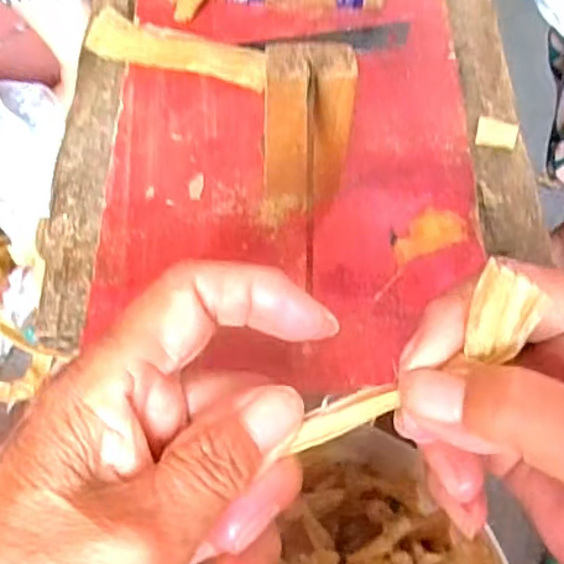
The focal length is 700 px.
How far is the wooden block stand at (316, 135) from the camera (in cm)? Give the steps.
Endpoints: (312, 42), (308, 209)
Physical size ≈ 6.9 cm
Apparent size = √((312 - 308)² + (209 - 42)²) = 167 px
Distance = focal length · physical size / apparent size = 700 · 6.9 / 167 = 28.9 cm
